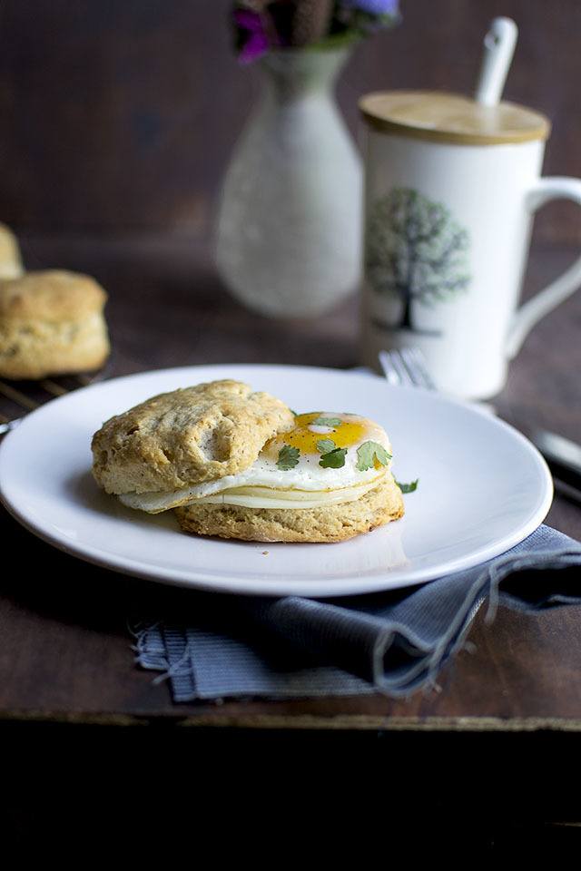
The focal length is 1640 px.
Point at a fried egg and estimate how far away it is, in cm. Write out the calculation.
Location: (293, 468)
Opposite edges: (124, 504), (388, 444)
Span in the image = √((388 − 124)² + (504 − 444)²) = 271 px
Physical span ≈ 9.1 cm
Distance = focal length × physical span / span in the image = 1640 × 9.1 / 271 = 55.1 cm
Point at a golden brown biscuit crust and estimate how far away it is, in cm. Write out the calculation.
Location: (296, 518)
Opposite edges: (182, 527), (403, 511)
Span in the image = √((403 − 182)² + (527 − 511)²) = 222 px
Physical span ≈ 7.5 cm
Distance = focal length × physical span / span in the image = 1640 × 7.5 / 222 = 55.4 cm
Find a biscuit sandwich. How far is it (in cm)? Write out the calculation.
Location: (250, 464)
Opposite edges: (92, 445), (397, 486)
Span in the image = √((397 − 92)² + (486 − 445)²) = 308 px
Physical span ≈ 10.4 cm
Distance = focal length × physical span / span in the image = 1640 × 10.4 / 308 = 55.4 cm
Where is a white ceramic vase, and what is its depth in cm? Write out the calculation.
Location: (292, 194)
Opposite edges: (283, 316), (303, 51)
Span in the image = √((303 − 283)² + (316 − 51)²) = 266 px
Physical span ≈ 13.7 cm
Distance = focal length × physical span / span in the image = 1640 × 13.7 / 266 = 84.5 cm
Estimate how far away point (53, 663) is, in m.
0.513
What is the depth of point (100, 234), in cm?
104.3
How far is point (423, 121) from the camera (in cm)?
72.9
